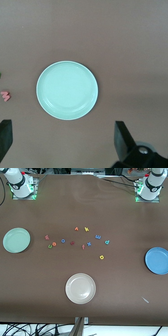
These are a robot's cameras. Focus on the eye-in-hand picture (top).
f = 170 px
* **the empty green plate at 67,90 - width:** 199 mm
